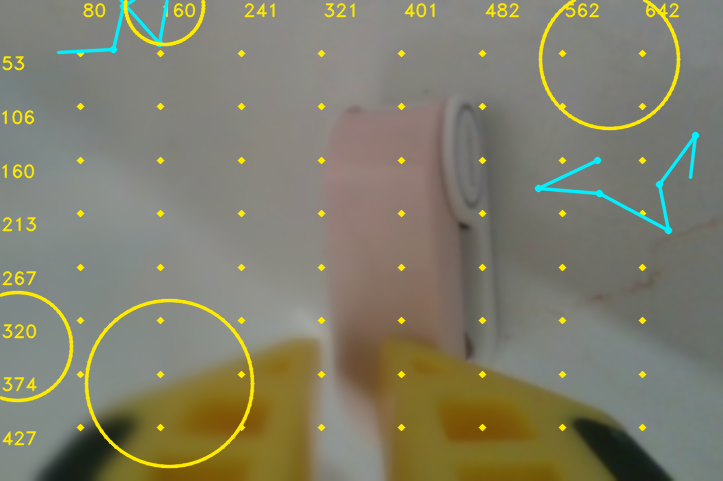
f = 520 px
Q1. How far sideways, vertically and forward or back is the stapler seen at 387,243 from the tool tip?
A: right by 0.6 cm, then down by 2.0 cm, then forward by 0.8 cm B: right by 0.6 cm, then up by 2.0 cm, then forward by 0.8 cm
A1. B

